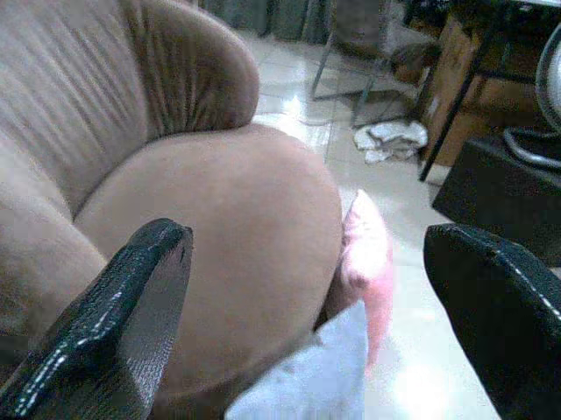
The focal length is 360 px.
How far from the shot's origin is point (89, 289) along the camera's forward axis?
65mm

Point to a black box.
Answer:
(500, 192)

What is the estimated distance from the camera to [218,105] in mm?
876

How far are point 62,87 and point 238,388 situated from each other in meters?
0.567

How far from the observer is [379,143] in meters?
1.554

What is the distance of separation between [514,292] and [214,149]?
2.576 feet

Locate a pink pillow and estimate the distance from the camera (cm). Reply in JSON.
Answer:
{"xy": [368, 263], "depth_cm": 64.1}

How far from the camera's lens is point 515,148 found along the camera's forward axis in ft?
3.492

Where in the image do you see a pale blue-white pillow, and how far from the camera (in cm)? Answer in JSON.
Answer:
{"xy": [306, 372], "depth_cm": 48.1}

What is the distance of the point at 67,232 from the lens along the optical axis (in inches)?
14.88

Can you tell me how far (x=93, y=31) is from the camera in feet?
2.219

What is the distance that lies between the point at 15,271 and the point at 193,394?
259 mm

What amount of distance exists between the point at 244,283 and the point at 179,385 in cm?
15.8

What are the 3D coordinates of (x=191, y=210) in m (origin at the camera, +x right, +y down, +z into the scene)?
(-0.157, 0.007, 0.637)

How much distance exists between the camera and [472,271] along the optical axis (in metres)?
0.081

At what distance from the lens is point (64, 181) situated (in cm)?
61.1

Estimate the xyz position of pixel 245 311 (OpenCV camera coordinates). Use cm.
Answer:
(-4.8, 15.0, 51.1)

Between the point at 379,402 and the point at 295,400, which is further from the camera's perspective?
the point at 379,402

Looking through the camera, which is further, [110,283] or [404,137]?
[404,137]

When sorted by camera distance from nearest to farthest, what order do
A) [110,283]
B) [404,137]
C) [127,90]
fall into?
[110,283], [127,90], [404,137]
